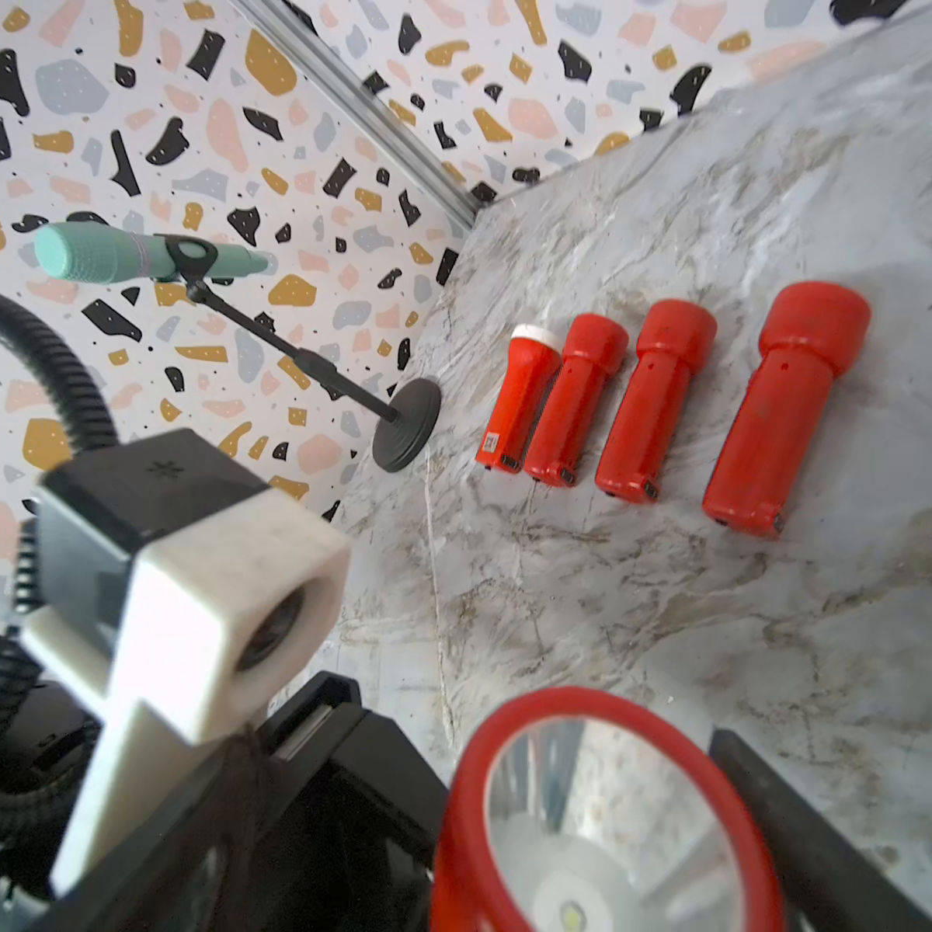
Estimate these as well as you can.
(1) Across and up/down, how far is the red flashlight near (814, 328) from where the TCP is pointing, in cm? No need to be exact. Format: JSON Count right and up as positive.
Solution: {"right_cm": 16, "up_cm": 3}
(2) The red flashlight near (814, 328) — how far ahead of the fingertips along the approach axis, in cm? No need to be exact. Format: JSON
Solution: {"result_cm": 20}
